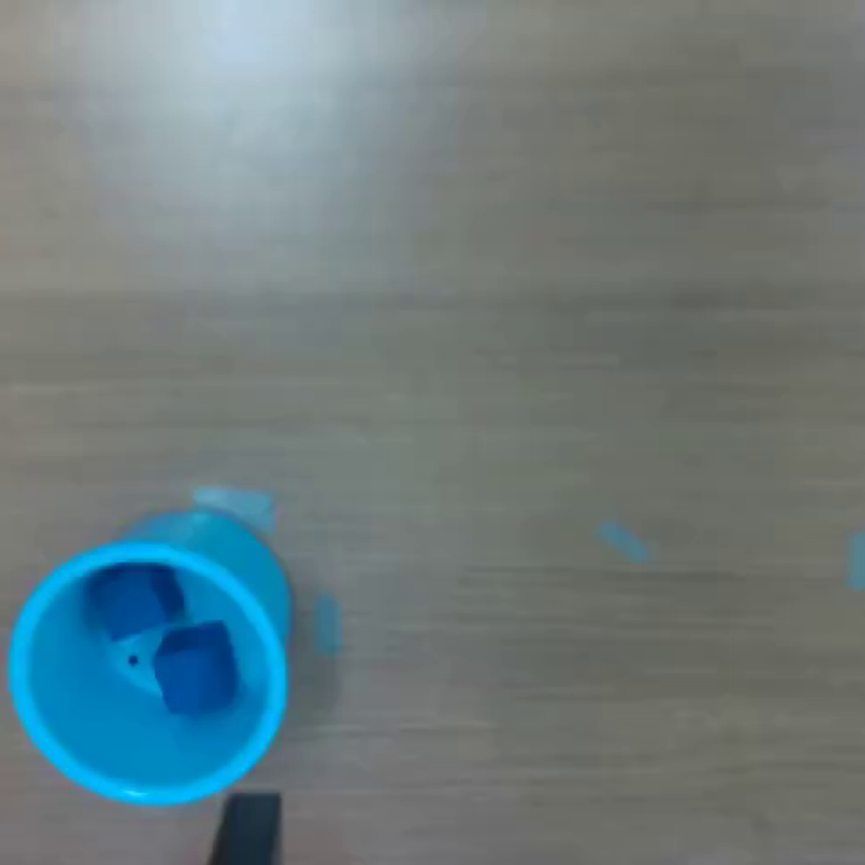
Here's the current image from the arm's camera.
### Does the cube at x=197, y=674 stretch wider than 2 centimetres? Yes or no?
Yes.

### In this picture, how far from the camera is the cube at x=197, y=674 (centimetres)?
That's 43.8 centimetres.

